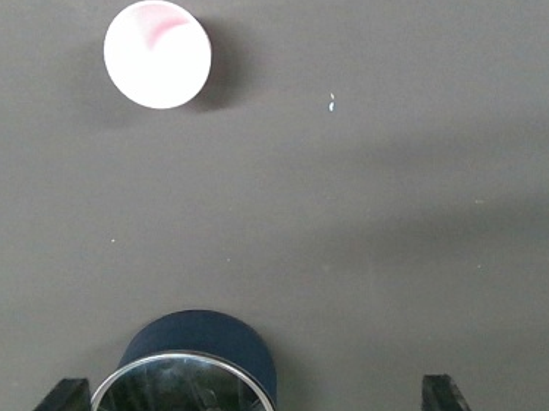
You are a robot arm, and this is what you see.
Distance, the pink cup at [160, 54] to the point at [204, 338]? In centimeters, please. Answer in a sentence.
Going straight from the pink cup at [160, 54] to the point at [204, 338] covers 24.8 cm.
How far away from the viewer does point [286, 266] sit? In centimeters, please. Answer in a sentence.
The camera depth at point [286, 266] is 54.1 cm.
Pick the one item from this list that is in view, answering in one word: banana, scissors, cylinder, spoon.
Cylinder
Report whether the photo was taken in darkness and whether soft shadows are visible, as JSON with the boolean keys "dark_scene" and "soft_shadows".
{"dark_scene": false, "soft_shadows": true}
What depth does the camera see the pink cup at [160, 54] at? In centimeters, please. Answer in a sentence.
From the viewpoint of this photo, the pink cup at [160, 54] is 46.6 cm away.
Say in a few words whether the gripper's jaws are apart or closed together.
Apart
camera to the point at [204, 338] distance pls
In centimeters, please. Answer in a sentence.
The camera is separated from the point at [204, 338] by 51.1 cm.
